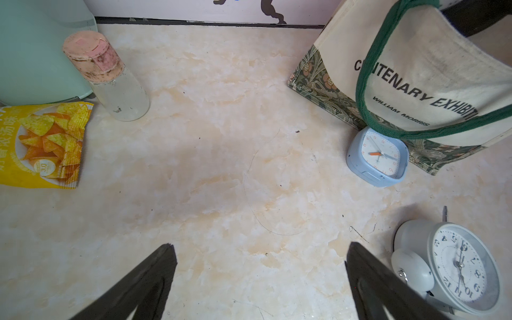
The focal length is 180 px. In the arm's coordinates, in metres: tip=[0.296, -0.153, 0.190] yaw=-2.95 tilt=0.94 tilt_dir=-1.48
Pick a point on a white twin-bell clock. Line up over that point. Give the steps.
White twin-bell clock: pixel (460, 263)
Where the gripper would land: (241, 251)
Error right in the image ~ 0.304 m
Error up in the image ~ -0.015 m
Image right, in the arm's axes = (cos(yaw), sin(yaw)) = (cos(-2.95), sin(-2.95)) = (-0.982, -0.190)
Image up, in the arm's axes = (-sin(yaw), cos(yaw)) = (0.190, -0.982)
Move = error right * image right + error up * image up = 0.304 * (-0.982, -0.190) + (-0.015) * (0.190, -0.982) = (-0.301, -0.043) m
New position = tip + move = (0.296, -0.153) + (-0.301, -0.043) = (-0.005, -0.196) m
Distance to move = sqrt((-0.301)**2 + (-0.043)**2) = 0.304 m
Already lined up (within 0.02 m)? 0.304 >= 0.02, so no
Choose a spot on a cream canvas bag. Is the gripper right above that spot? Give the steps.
Cream canvas bag: pixel (415, 55)
Where the gripper would land: (241, 251)
Error right in the image ~ 0.168 m
Error up in the image ~ 0.173 m
Image right, in the arm's axes = (cos(yaw), sin(yaw)) = (cos(-2.95), sin(-2.95)) = (-0.982, -0.190)
Image up, in the arm's axes = (-sin(yaw), cos(yaw)) = (0.190, -0.982)
Move = error right * image right + error up * image up = 0.168 * (-0.982, -0.190) + 0.173 * (0.190, -0.982) = (-0.132, -0.202) m
New position = tip + move = (0.296, -0.153) + (-0.132, -0.202) = (0.164, -0.355) m
Distance to move = sqrt((-0.132)**2 + (-0.202)**2) = 0.241 m
Lined up (within 0.02 m)? 0.241 >= 0.02, so no
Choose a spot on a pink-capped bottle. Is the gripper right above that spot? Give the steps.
Pink-capped bottle: pixel (110, 74)
Where the gripper would land: (241, 251)
Error right in the image ~ -0.182 m
Error up in the image ~ 0.194 m
Image right, in the arm's axes = (cos(yaw), sin(yaw)) = (cos(-2.95), sin(-2.95)) = (-0.982, -0.190)
Image up, in the arm's axes = (-sin(yaw), cos(yaw)) = (0.190, -0.982)
Move = error right * image right + error up * image up = -0.182 * (-0.982, -0.190) + 0.194 * (0.190, -0.982) = (0.216, -0.156) m
New position = tip + move = (0.296, -0.153) + (0.216, -0.156) = (0.512, -0.309) m
Distance to move = sqrt(0.216**2 + (-0.156)**2) = 0.266 m
Lined up (within 0.02 m)? 0.266 >= 0.02, so no
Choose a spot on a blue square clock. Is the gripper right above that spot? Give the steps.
Blue square clock: pixel (378, 156)
Where the gripper would land: (241, 251)
Error right in the image ~ 0.237 m
Error up in the image ~ 0.140 m
Image right, in the arm's axes = (cos(yaw), sin(yaw)) = (cos(-2.95), sin(-2.95)) = (-0.982, -0.190)
Image up, in the arm's axes = (-sin(yaw), cos(yaw)) = (0.190, -0.982)
Move = error right * image right + error up * image up = 0.237 * (-0.982, -0.190) + 0.140 * (0.190, -0.982) = (-0.206, -0.183) m
New position = tip + move = (0.296, -0.153) + (-0.206, -0.183) = (0.090, -0.336) m
Distance to move = sqrt((-0.206)**2 + (-0.183)**2) = 0.276 m
Lined up (within 0.02 m)? 0.276 >= 0.02, so no
